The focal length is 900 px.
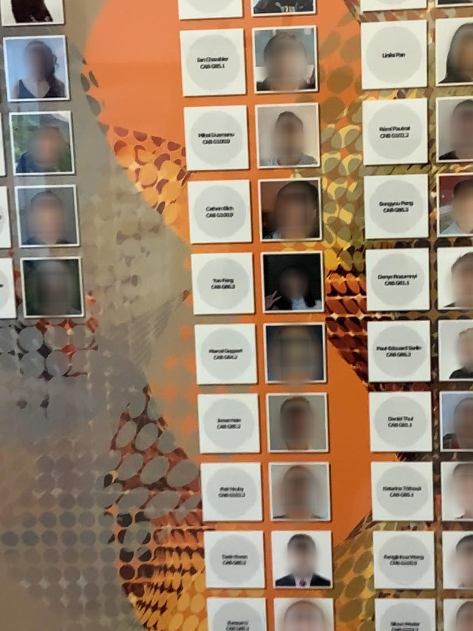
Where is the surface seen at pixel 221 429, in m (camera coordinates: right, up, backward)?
(-0.02, -0.14, -1.13)

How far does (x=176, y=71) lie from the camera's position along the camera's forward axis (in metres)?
1.05

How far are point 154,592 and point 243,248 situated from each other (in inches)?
18.1

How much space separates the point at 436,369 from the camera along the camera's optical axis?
3.54 feet

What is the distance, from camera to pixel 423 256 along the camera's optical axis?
3.45 feet

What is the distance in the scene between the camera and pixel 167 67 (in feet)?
3.43

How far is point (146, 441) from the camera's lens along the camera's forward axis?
45.0 inches

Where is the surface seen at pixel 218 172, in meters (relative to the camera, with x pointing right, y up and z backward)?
(-0.02, 0.17, -1.06)

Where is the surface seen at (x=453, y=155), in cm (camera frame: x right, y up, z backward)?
(25, 19, -102)

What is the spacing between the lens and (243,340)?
1.10 metres

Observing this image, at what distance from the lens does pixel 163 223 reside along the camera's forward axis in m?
1.08

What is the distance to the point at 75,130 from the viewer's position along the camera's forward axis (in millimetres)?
1078

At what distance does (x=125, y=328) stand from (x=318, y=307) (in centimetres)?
24

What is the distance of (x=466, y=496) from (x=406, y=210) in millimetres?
359

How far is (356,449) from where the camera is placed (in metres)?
1.11

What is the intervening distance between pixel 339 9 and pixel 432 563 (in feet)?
2.24
